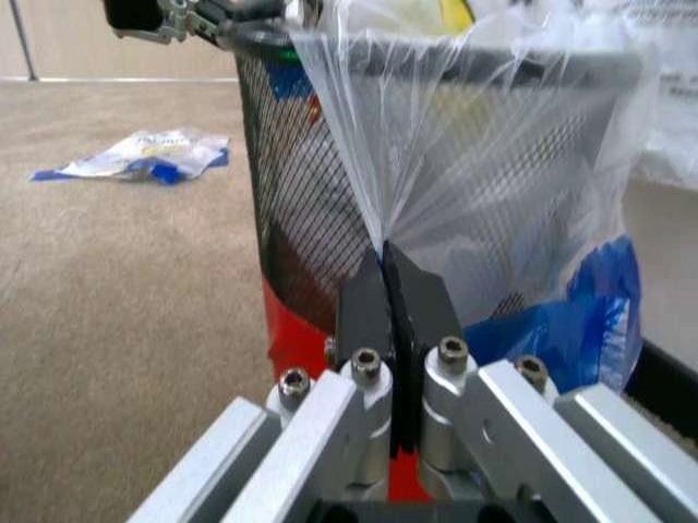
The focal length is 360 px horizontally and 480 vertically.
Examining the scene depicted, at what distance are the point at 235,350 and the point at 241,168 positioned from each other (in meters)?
0.56

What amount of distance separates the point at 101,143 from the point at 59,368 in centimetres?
79.3

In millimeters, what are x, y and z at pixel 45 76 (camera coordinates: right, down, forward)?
(-1437, -663, 1674)

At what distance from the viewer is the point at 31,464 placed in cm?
30.0

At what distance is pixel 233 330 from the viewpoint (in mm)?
443

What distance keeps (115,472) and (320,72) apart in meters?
0.32

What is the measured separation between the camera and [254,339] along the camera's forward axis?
0.43 metres

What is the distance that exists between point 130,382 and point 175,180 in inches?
20.80

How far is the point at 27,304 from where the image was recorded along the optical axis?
1.508 ft

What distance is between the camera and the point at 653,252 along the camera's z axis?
0.34 m

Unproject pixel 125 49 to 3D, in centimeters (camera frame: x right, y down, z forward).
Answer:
(-109.7, -79.5, 175.0)

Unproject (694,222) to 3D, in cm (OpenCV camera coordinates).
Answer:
(31.5, -2.6, 31.4)

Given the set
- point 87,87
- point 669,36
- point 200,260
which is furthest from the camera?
point 87,87

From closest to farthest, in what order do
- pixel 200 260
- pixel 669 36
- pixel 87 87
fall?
pixel 669 36 → pixel 200 260 → pixel 87 87

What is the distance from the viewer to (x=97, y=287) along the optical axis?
1.635 feet

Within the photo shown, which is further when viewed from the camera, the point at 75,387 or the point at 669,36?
the point at 75,387

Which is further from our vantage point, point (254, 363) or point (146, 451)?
point (254, 363)

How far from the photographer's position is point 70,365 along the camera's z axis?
1.268ft

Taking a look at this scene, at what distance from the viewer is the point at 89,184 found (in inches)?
30.28

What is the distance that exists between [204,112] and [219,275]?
3.194 ft

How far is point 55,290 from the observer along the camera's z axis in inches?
19.18
